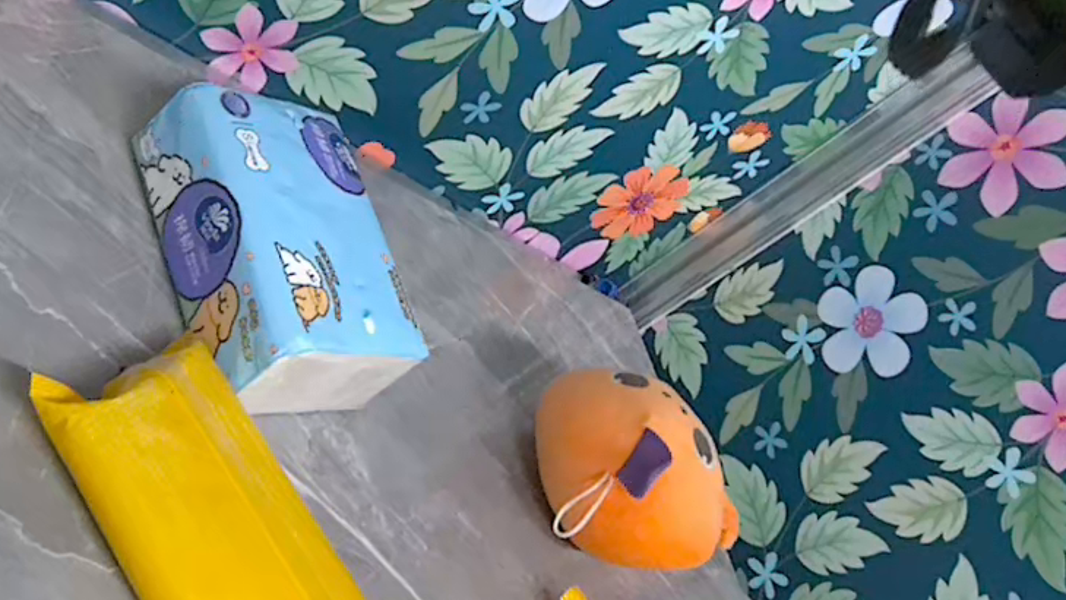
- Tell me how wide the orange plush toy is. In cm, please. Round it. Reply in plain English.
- I'd estimate 10 cm.
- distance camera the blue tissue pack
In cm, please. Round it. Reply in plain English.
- I'd estimate 43 cm.
